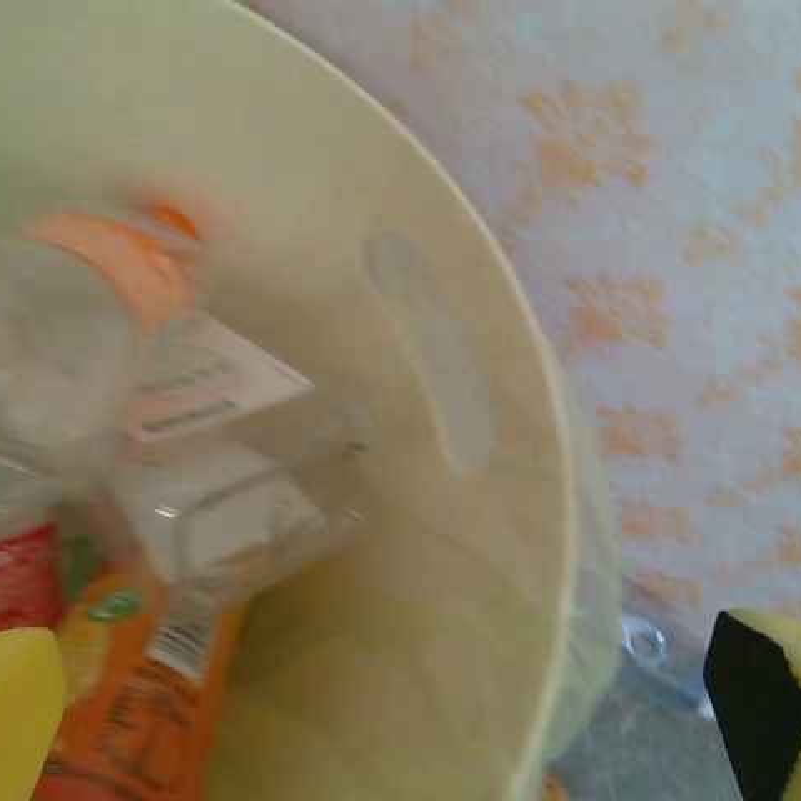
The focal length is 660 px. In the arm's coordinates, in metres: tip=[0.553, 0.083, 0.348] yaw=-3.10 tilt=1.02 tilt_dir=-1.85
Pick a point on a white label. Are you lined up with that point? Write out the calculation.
White label: at (212, 376)
Where the gripper would land if lowered straight down: (205, 698)
Error right in the picture ≈ -0.011 m
Error up in the picture ≈ 0.101 m
Picture right, in the arm's axes = (cos(yaw), sin(yaw)) = (cos(-3.10), sin(-3.10)) = (-0.999, -0.042)
Picture up, in the arm's axes = (-sin(yaw), cos(yaw)) = (0.042, -0.999)
Move = error right * picture right + error up * picture up = -0.011 * (-0.999, -0.042) + 0.101 * (0.042, -0.999) = (0.015, -0.100) m
Target = tip + move = (0.553, 0.083) + (0.015, -0.100) = (0.568, -0.017) m
Distance to move = sqrt(0.015^2 + (-0.100)^2) = 0.101 m
Lined up (within 0.02 m)? 0.101 >= 0.02, so no
